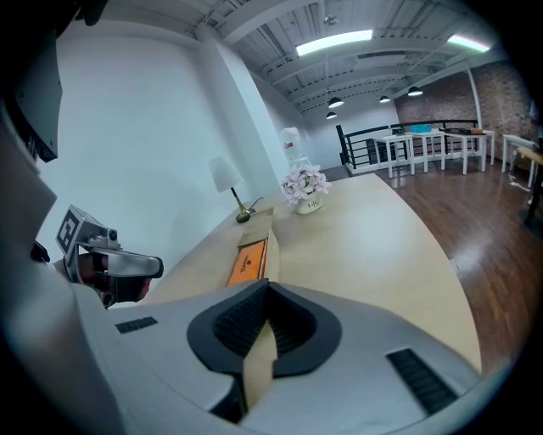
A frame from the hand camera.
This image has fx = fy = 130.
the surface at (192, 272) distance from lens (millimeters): 483
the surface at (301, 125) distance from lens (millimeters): 4482
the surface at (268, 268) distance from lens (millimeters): 270
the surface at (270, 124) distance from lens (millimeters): 1312
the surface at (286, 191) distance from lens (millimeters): 501
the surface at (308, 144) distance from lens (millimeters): 4622
